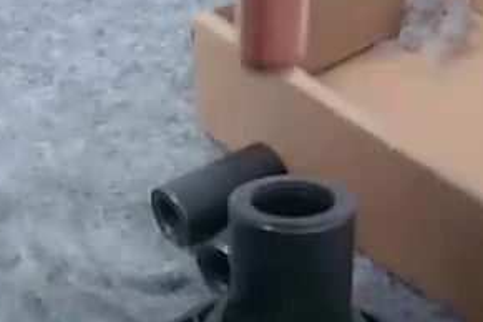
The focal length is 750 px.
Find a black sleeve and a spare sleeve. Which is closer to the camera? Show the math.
Black sleeve: at (286, 258), depth ≈ 11.2 cm
Spare sleeve: at (213, 195), depth ≈ 19.8 cm
Comparison: 11.2 < 19.8
Answer: black sleeve
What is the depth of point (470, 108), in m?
0.27
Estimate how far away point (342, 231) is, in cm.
11.6
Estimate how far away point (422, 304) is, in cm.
19.2
